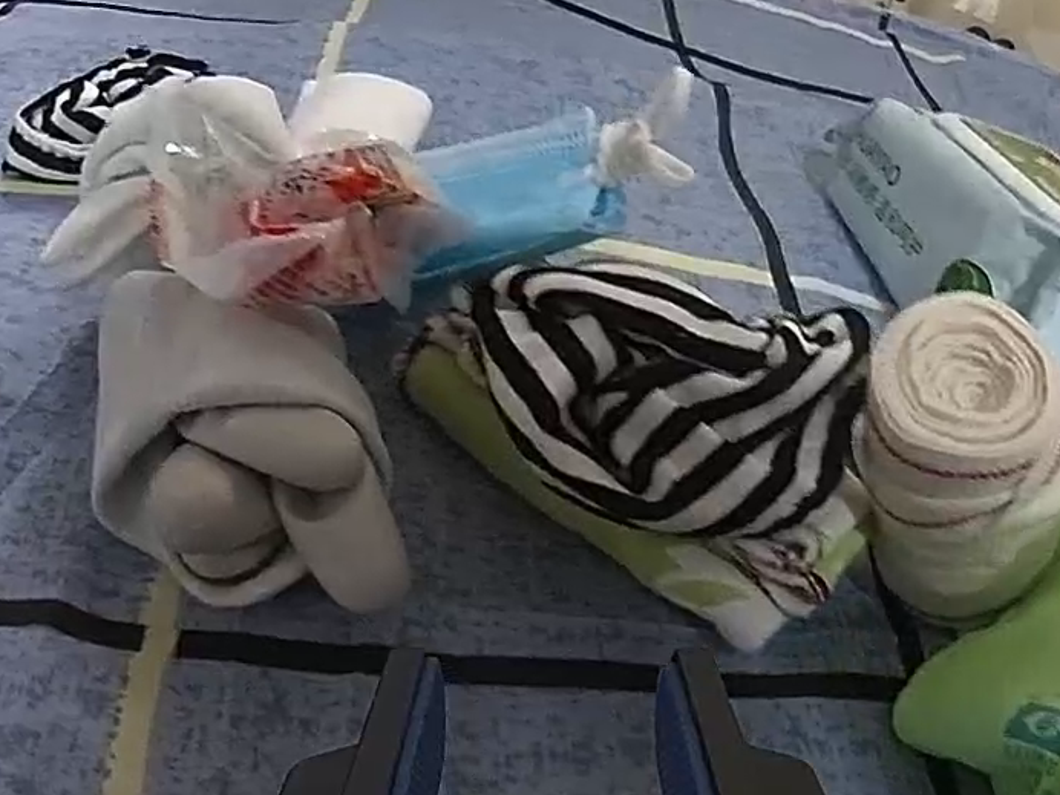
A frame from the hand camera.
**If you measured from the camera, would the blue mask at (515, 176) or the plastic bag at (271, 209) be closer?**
the plastic bag

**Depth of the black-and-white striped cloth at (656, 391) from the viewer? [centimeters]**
17.8 centimeters

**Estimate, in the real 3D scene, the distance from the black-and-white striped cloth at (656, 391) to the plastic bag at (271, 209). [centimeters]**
8.6 centimeters

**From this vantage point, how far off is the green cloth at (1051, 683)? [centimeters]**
15.7 centimeters

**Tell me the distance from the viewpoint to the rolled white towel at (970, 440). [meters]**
0.166 meters

